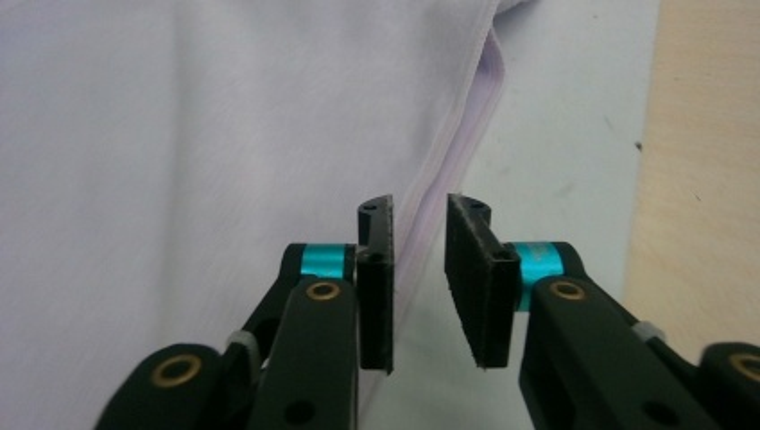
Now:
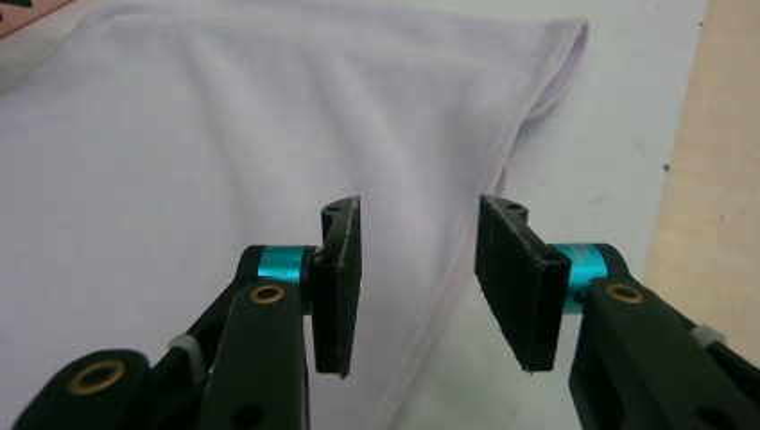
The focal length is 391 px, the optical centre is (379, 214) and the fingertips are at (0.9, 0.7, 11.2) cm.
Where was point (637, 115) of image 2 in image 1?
[602, 87]
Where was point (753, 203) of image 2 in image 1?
[729, 179]
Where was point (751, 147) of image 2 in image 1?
[722, 117]
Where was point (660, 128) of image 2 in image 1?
[629, 100]
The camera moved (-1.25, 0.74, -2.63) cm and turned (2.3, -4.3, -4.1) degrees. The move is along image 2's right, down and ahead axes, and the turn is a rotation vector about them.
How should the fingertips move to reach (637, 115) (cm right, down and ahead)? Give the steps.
Same point in image 1: (602, 87)
Lens distortion: small
With the camera's turn undone = (602, 87) rotated by (-2.3, 4.3, 4.1) degrees = (648, 116)
Disparity in x = 648 - 637 = 11 px
Pixels from centre = 648 - 379 = 269 px
Depth = (focal length * move right - pixels from centre * move ahead) / disparity = (391 * (-1.25) - 269 * (-2.63)) / 11 = (-488.75 - (-707.47)) / 11 = 218.72 / 11 = 19.9 cm
Right of the camera ~ 13.3 cm
Down from the camera ~ -5.1 cm
Offset = (right, down, depth) - fingertips = (13.3, -5.1, 19.9) - (0.9, 0.7, 11.2) = (12.4, -5.8, 8.7) cm
Between the fingers? no
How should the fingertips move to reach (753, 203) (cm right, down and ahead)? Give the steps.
Same point in image 1: (729, 179)
Lens distortion: small
With the camera's turn undone = (729, 179) rotated by (-2.3, 4.3, 4.1) degrees = (786, 221)
Disparity in x = 786 - 753 = 33 px
Pixels from centre = 786 - 379 = 407 px
Depth = (focal length * move right - pixels from centre * move ahead) / disparity = (391 * (-1.25) - 407 * (-2.63)) / 33 = (-488.75 - (-1070.41)) / 33 = 581.66 / 33 = 17.6 cm
Right of the camera ~ 17.0 cm
Down from the camera ~ -0.5 cm
Offset = (right, down, depth) - fingertips = (17.0, -0.5, 17.6) - (0.9, 0.7, 11.2) = (16.1, -1.2, 6.4) cm
Between the fingers? no
